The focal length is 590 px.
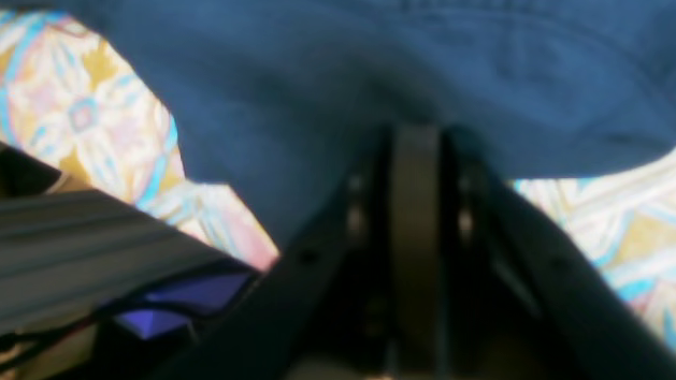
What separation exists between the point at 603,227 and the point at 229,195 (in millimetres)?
130

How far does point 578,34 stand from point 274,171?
0.320 feet

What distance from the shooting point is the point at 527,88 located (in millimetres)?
150

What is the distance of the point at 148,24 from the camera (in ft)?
0.64

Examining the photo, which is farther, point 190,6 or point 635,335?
point 190,6

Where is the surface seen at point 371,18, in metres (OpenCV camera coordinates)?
(0.010, -0.048, 0.168)

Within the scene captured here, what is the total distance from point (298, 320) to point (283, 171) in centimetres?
11.5

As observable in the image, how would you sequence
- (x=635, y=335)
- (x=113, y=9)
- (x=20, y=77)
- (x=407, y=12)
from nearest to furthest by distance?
(x=635, y=335) → (x=407, y=12) → (x=113, y=9) → (x=20, y=77)

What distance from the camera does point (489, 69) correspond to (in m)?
0.15

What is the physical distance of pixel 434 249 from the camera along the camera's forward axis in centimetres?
9.5

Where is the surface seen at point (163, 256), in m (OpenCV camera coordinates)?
(-0.131, 0.052, 0.478)

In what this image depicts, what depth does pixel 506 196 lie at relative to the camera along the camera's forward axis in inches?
3.73

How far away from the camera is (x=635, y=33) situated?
0.14 m

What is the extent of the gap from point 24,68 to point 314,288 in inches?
8.96

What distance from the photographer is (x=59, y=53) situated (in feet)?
0.83

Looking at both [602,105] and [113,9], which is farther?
[113,9]

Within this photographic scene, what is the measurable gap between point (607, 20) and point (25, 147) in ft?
0.77

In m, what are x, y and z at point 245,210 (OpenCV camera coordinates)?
(-0.030, 0.007, 0.204)

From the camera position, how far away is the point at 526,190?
0.17 meters

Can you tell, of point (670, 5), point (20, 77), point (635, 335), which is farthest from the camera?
point (20, 77)

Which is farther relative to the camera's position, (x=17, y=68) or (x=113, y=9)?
(x=17, y=68)

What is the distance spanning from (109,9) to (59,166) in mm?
82

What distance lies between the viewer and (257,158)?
0.19m
